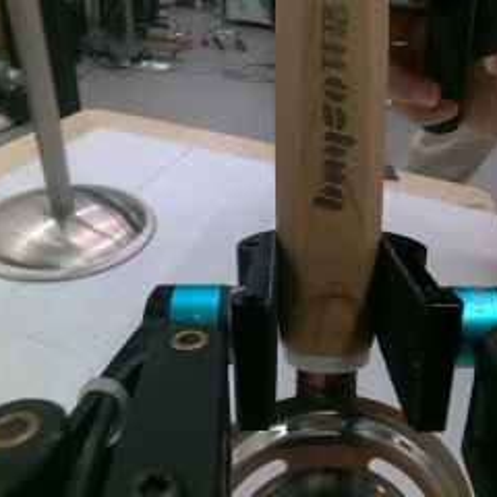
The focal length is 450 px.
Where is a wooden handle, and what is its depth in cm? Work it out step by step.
Position in the image: (330, 67)
Edge pixels: (276, 186), (382, 186)
Apparent size = 382 - 276 = 106 px
True size ~ 2.0 cm
Depth = focal length * true size / apparent size = 450 * 2.0 / 106 = 8.5 cm
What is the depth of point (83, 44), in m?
3.278
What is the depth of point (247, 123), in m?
2.622
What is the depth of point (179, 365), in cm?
6.2
